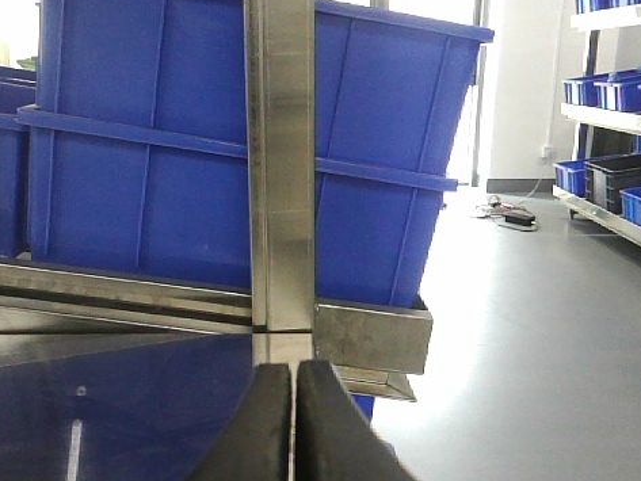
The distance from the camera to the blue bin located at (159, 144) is seventy centimetres.
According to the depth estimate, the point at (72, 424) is fifty centimetres from the camera.
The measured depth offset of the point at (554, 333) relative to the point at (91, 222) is two hundred thirty-three centimetres.
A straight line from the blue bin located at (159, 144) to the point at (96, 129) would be seven centimetres long.
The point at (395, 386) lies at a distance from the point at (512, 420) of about one hundred seventy-three centimetres.
